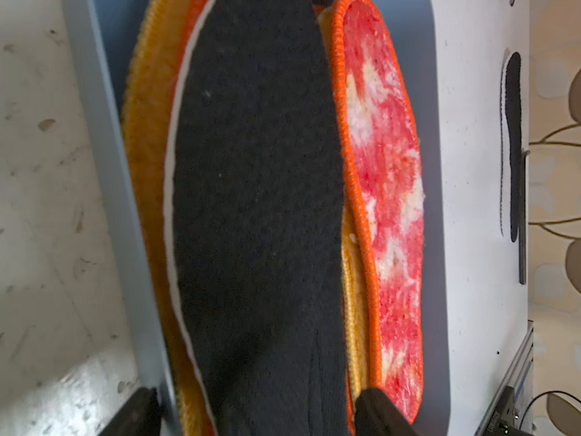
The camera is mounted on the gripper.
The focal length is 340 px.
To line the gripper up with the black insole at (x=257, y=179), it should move 0.1 cm to the left and 5.3 cm up.
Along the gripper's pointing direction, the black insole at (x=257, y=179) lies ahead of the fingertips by 2.8 cm.
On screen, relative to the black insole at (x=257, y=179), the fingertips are lower.
